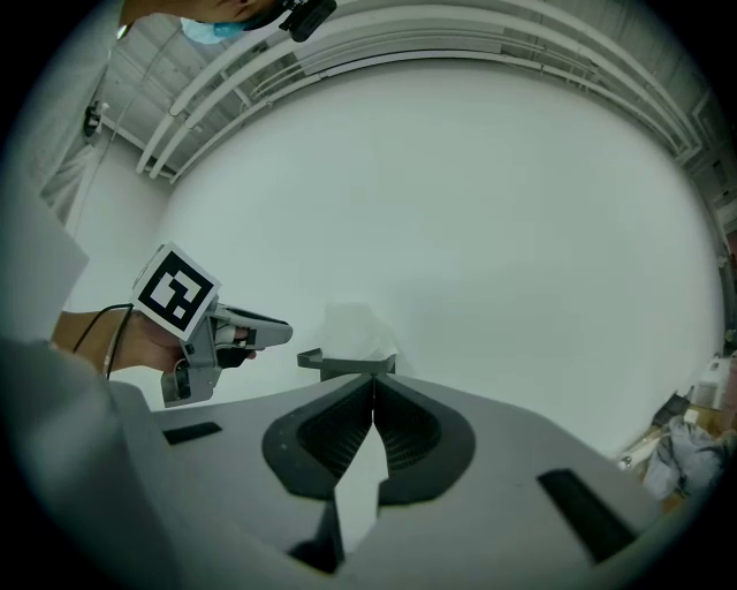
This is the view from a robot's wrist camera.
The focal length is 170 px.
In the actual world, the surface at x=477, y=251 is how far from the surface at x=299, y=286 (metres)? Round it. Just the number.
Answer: 0.42
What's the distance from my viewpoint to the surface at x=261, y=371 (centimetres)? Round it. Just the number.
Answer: 41
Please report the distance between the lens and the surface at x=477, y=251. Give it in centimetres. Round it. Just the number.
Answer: 33
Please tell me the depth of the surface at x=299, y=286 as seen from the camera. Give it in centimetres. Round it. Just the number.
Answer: 42
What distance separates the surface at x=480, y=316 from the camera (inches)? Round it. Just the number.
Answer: 12
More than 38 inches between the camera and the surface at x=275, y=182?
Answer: nope
